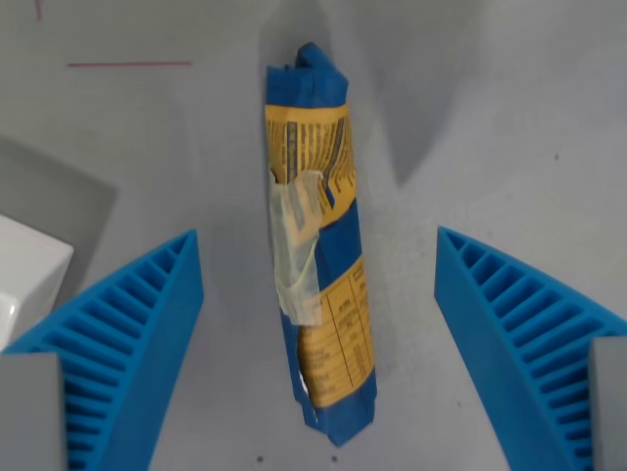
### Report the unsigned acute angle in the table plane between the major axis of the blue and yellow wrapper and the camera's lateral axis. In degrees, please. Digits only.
83

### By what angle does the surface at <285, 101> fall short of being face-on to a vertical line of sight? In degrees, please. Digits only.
54

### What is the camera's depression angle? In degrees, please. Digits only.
68

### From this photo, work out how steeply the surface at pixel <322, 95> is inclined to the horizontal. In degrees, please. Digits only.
11

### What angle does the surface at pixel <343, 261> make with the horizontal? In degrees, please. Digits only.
49

